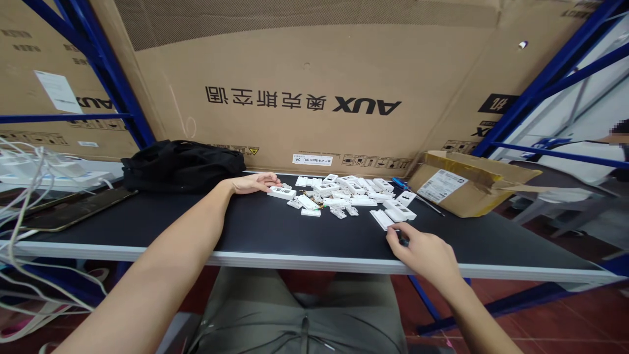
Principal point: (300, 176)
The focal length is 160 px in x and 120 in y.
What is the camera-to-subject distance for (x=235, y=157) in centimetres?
46.0

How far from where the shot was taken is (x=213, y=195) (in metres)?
0.344

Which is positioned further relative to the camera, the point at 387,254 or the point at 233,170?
the point at 233,170

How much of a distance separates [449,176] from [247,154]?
0.635m

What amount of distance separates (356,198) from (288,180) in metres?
0.235

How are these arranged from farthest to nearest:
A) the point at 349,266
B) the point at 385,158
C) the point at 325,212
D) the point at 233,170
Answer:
the point at 385,158 → the point at 233,170 → the point at 325,212 → the point at 349,266

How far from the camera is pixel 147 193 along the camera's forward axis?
0.429 m

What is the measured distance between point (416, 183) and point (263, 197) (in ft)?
1.678

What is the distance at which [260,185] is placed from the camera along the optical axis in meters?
0.417

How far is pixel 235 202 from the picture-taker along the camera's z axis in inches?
16.07

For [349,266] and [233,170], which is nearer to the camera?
[349,266]

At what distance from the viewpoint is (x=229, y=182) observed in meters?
0.404

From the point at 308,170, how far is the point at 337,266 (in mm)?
424

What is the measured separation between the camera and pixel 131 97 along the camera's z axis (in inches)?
17.67

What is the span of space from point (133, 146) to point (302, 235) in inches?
28.12

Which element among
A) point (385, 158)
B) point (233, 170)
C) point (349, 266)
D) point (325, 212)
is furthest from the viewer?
point (385, 158)

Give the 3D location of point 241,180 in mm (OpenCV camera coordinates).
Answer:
(-154, 14, 410)

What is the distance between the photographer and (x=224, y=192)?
367 millimetres

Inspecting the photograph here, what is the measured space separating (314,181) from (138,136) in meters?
0.597

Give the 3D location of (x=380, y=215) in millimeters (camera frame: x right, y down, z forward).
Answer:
(204, 131, 398)

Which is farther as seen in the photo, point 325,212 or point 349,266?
point 325,212

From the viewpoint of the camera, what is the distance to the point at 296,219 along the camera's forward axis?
1.183ft

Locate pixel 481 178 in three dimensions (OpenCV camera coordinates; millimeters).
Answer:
(434, 7, 376)
